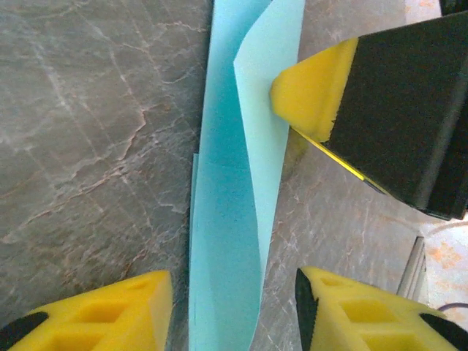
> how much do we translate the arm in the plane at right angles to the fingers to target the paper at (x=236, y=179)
right 0.001 m, up 0.014 m
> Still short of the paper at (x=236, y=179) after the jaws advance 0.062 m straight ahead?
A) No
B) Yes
A
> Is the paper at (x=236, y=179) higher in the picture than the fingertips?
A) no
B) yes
B
